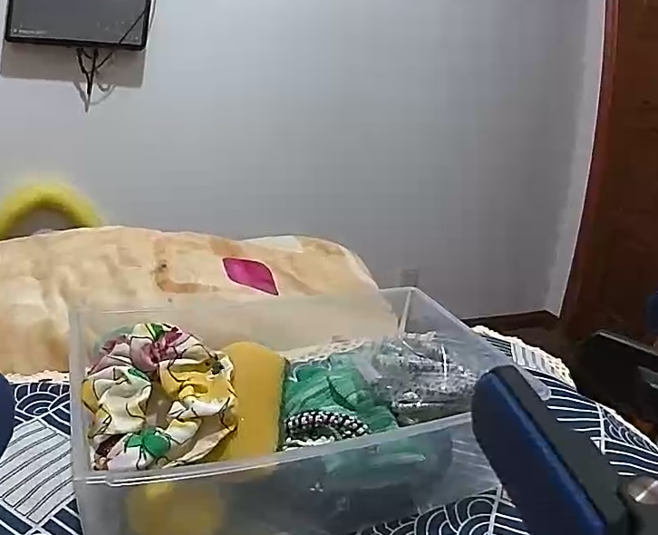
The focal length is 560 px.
Between point (435, 55) and point (571, 336), what's closest to the camera? Answer: Point (435, 55).
Between point (168, 0) and point (219, 204), what's closest to the camera? Answer: Point (168, 0).
Between point (619, 8) and point (35, 168), what's closest to the camera? Answer: Point (35, 168).
How far does point (196, 224) lie from the point of view of this shot (cm)? Answer: About 168 cm.
